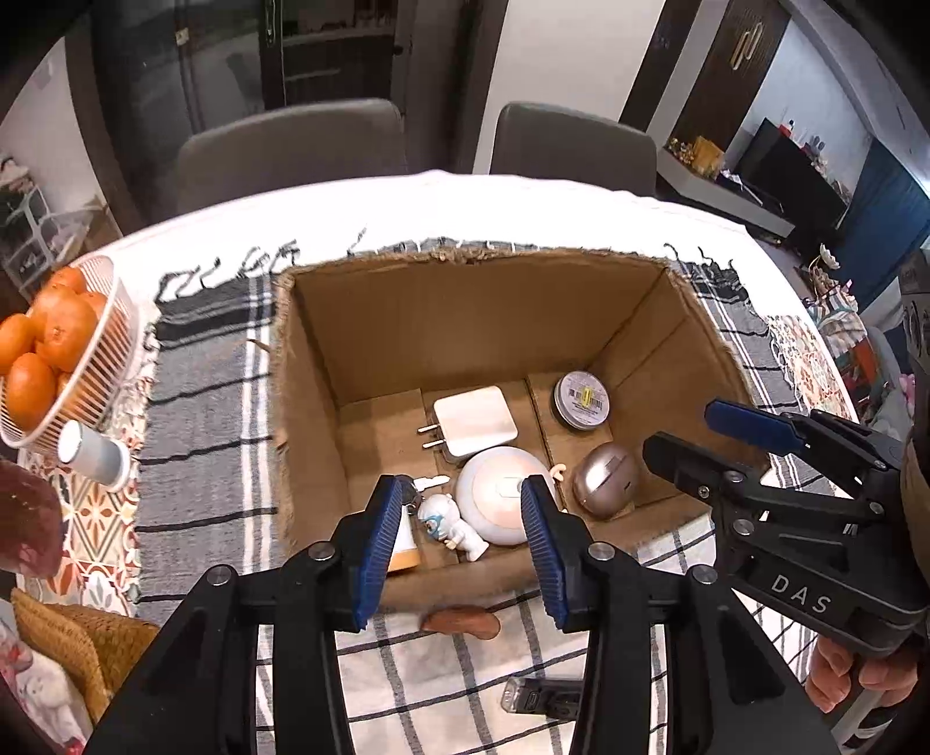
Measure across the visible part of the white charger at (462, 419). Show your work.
Real size: about 4.6 cm
Edge pixels: (453, 395), (476, 453)
Size in the image = sqrt((476 - 453)^2 + (453 - 395)^2) = 62 px
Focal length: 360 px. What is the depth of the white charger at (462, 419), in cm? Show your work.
Distance from the camera = focal length * real size / size in the image = 360 * 4.6 / 62 = 26.7 cm
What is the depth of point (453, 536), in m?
0.220
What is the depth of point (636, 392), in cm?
25.8
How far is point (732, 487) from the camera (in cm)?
8.8
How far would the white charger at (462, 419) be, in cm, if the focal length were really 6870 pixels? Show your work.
Distance from the camera = focal length * real size / size in the image = 6870 * 4.6 / 62 = 509.7 cm
